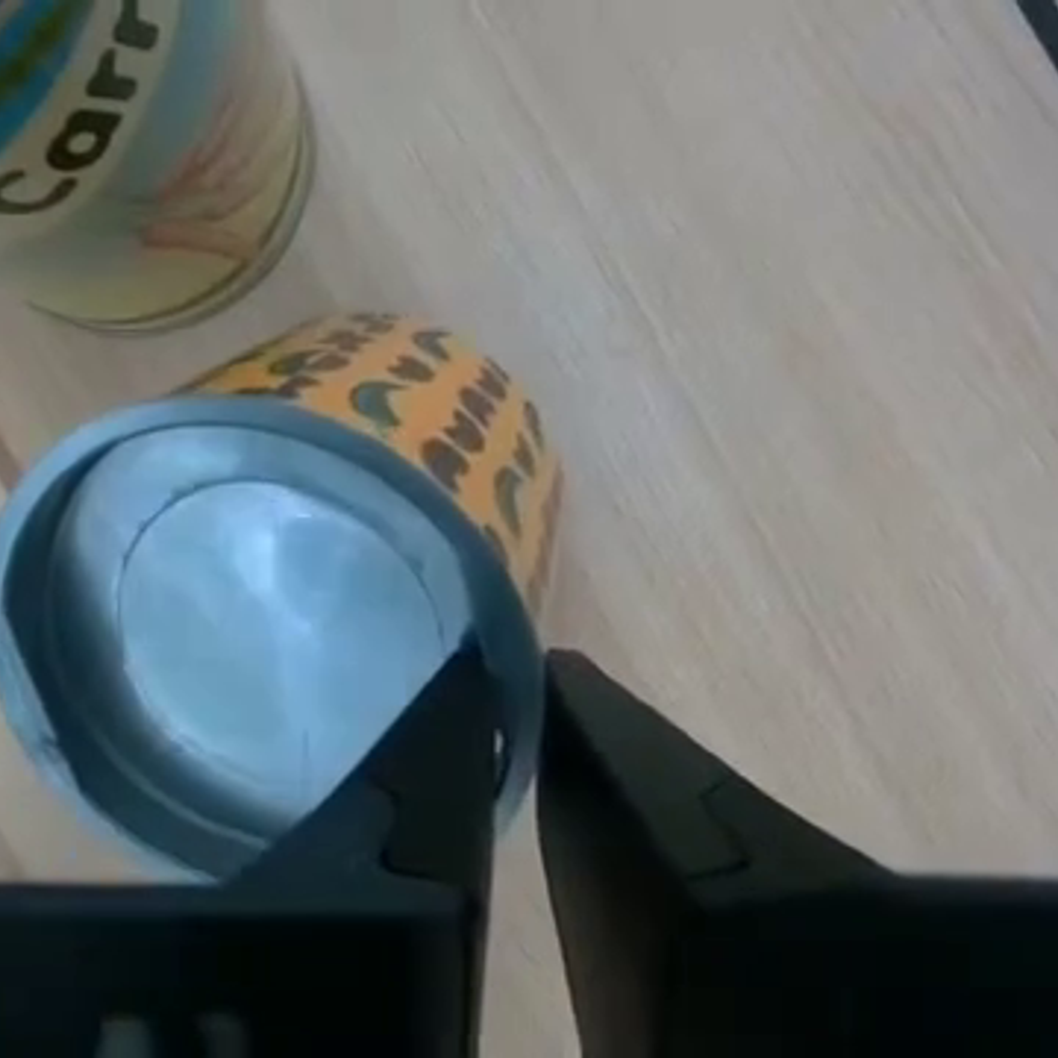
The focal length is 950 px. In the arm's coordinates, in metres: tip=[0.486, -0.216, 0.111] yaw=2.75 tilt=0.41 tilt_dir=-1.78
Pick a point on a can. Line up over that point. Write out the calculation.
Can: pixel (63, 136)
Where the gripper would land: (504, 660)
Error right in the image ~ -0.048 m
Error up in the image ~ 0.060 m
Image right, in the arm's axes = (cos(yaw), sin(yaw)) = (cos(2.75), sin(2.75)) = (-0.924, 0.382)
Image up, in the arm's axes = (-sin(yaw), cos(yaw)) = (-0.382, -0.924)
Move = error right * image right + error up * image up = -0.048 * (-0.924, 0.382) + 0.060 * (-0.382, -0.924) = (0.021, -0.074) m
Target = tip + move = (0.486, -0.216) + (0.021, -0.074) = (0.507, -0.290) m
Distance to move = sqrt(0.021**2 + (-0.074)**2) = 0.077 m
Lined up before the move (within 0.02 m)? 0.077 >= 0.02, so no
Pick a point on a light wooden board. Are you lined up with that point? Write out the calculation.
Light wooden board: pixel (956, 559)
Where the gripper would land: (504, 660)
Error right in the image ~ 0.078 m
Error up in the image ~ 0.018 m
Image right, in the arm's axes = (cos(yaw), sin(yaw)) = (cos(2.75), sin(2.75)) = (-0.924, 0.382)
Image up, in the arm's axes = (-sin(yaw), cos(yaw)) = (-0.382, -0.924)
Move = error right * image right + error up * image up = 0.078 * (-0.924, 0.382) + 0.018 * (-0.382, -0.924) = (-0.079, 0.013) m
Target = tip + move = (0.486, -0.216) + (-0.079, 0.013) = (0.407, -0.203) m
Distance to move = sqrt((-0.079)**2 + 0.013**2) = 0.080 m
Lined up (within 0.02 m)? 0.080 >= 0.02, so no
